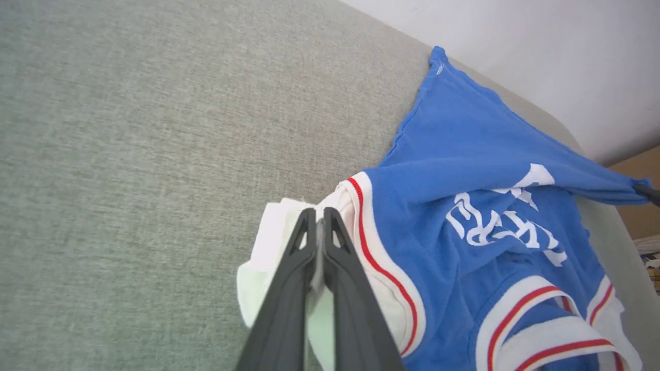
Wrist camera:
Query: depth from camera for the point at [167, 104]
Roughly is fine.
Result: 15 centimetres.
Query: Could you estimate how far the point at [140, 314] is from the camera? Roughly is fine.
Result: 11 centimetres.
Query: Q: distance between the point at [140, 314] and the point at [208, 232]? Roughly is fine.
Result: 4 centimetres.
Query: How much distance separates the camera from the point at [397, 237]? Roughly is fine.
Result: 16 centimetres.
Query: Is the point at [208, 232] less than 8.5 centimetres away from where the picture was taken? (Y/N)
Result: N.
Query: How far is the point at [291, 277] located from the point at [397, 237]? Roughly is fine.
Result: 10 centimetres.
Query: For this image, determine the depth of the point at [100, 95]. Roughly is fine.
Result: 13 centimetres.
